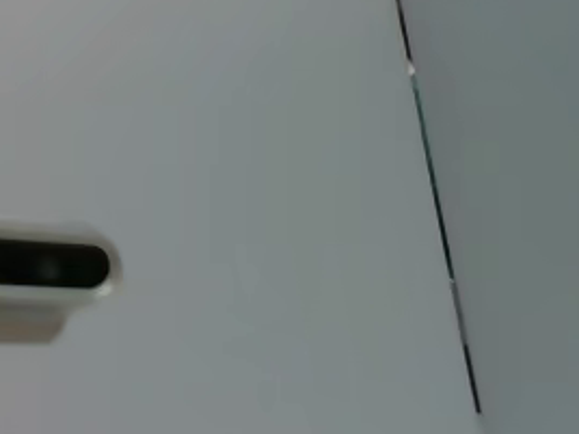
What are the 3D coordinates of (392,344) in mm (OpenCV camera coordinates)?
(77, 97, 987)

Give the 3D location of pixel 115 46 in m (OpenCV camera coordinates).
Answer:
(-0.121, -0.120, 0.940)

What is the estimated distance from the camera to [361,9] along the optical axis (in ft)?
3.298

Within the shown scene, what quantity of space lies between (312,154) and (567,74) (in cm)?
21.8

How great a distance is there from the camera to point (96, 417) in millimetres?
914

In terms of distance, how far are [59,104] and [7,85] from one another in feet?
0.116

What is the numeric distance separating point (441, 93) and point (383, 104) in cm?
4.7

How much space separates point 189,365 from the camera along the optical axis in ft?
3.073

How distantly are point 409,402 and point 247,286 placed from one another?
0.154 metres

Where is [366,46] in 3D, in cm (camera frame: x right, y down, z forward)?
(5.9, -13.1, 100.4)

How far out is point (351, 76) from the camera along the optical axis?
3.271ft

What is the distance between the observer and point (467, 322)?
3.286ft

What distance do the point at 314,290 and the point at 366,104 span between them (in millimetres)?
149

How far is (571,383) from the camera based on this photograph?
896 mm

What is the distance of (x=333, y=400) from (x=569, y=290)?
200mm

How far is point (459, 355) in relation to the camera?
100.4cm

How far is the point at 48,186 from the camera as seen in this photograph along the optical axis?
3.004 ft

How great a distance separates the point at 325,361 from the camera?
0.968 m
